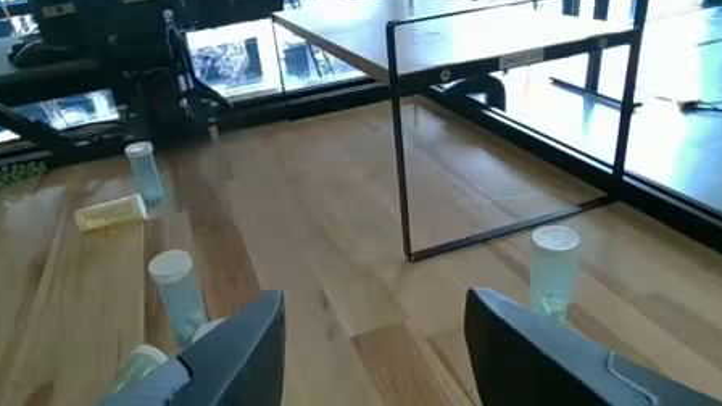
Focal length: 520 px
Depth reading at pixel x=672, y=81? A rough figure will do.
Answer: About 3.35 m.
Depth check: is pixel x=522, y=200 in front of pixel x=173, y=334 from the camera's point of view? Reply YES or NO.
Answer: NO.
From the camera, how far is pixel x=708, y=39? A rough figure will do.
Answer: About 4.09 m.
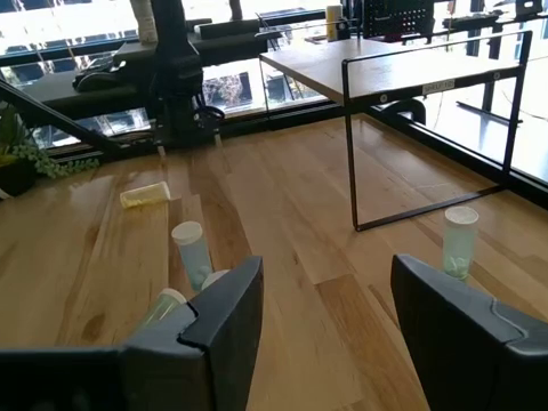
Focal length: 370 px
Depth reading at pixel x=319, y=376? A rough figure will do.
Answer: About 0.26 m.
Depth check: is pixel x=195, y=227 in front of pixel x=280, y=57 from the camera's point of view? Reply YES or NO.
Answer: YES.
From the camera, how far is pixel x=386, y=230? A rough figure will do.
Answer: About 0.40 m.
